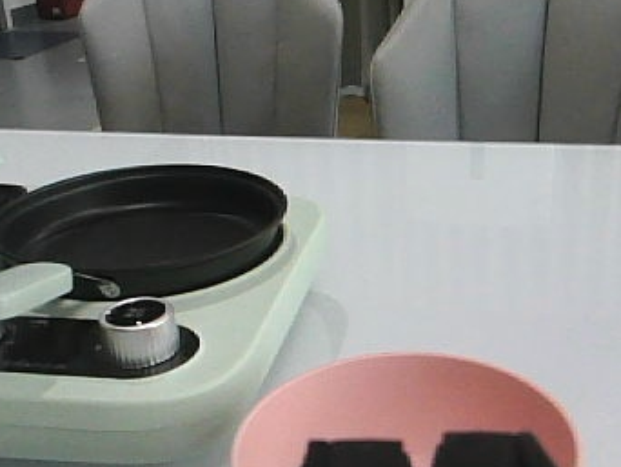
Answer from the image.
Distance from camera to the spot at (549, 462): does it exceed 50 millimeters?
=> Yes.
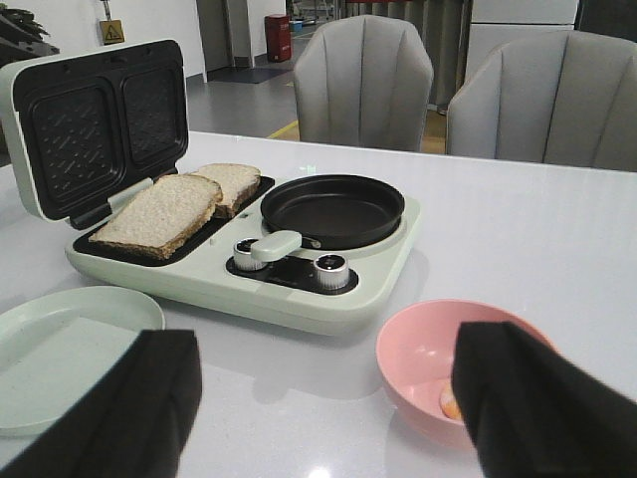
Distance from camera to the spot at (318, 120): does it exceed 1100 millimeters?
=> Yes.
